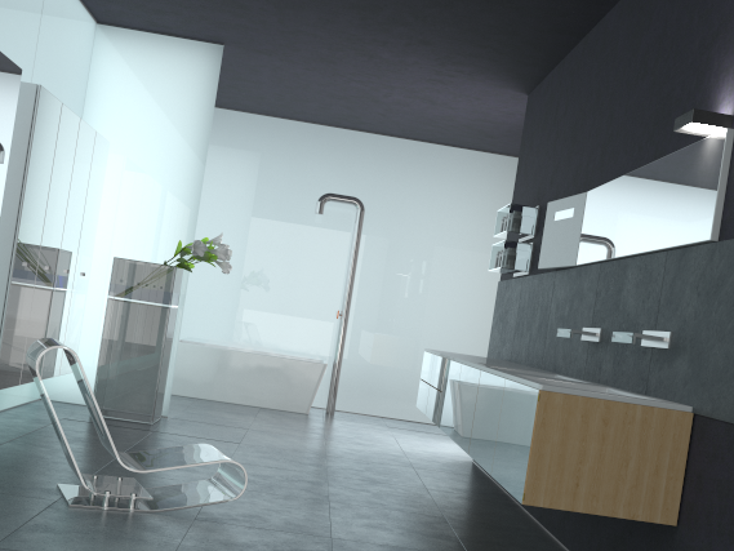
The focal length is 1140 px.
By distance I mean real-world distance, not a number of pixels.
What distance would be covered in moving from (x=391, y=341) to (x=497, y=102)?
428cm

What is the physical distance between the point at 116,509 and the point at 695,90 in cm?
388

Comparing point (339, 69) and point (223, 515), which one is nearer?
point (223, 515)

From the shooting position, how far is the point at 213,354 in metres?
14.2

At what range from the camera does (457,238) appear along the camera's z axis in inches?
612

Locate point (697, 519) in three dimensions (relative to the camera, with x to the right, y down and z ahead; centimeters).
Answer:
(146, 108, 497)

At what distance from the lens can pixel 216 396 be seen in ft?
46.4

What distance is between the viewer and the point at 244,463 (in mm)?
8976

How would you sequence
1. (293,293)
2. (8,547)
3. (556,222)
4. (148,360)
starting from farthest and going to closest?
(293,293) > (148,360) > (556,222) > (8,547)

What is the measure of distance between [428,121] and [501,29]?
184 inches

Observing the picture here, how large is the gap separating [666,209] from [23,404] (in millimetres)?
6910

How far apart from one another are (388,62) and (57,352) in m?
4.19

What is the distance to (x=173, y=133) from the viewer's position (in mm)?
11585

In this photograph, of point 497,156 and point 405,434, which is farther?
point 497,156

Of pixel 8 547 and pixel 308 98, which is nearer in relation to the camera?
pixel 8 547

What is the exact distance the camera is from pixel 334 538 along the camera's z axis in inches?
254

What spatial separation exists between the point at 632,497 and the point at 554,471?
39cm

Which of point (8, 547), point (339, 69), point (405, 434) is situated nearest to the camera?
point (8, 547)

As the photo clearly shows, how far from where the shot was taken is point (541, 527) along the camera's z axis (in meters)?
7.95

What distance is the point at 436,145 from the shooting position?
51.1 feet

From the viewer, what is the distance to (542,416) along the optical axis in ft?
17.0

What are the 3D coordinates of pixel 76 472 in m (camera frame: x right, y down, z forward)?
(-1.61, 1.09, 6.36)

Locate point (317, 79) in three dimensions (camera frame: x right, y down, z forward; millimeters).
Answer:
(-530, -2136, 12638)
